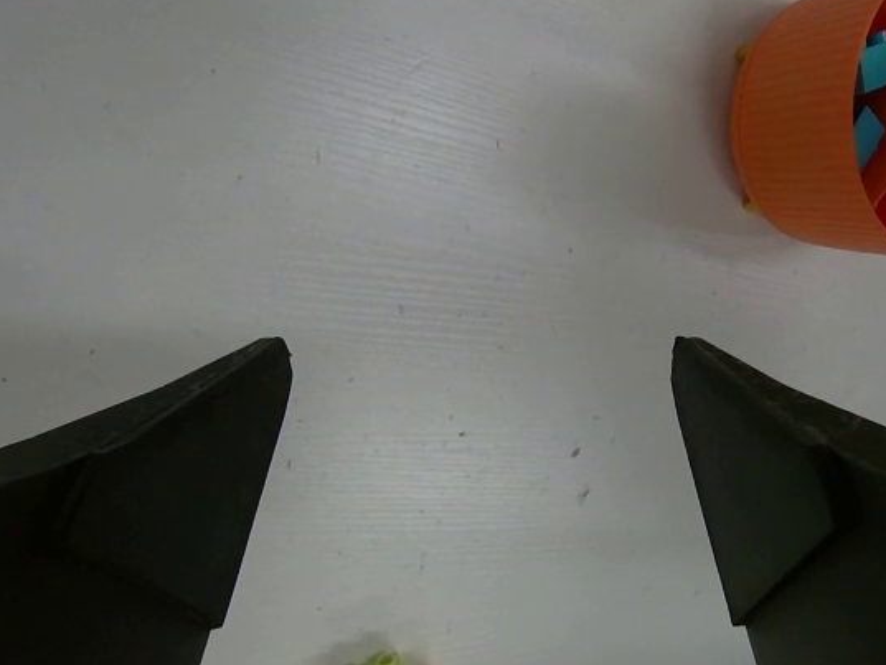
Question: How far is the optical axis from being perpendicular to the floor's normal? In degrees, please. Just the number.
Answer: 68

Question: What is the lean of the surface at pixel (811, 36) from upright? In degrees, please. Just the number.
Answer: 3

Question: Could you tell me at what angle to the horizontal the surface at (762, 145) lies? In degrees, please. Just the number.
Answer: 87

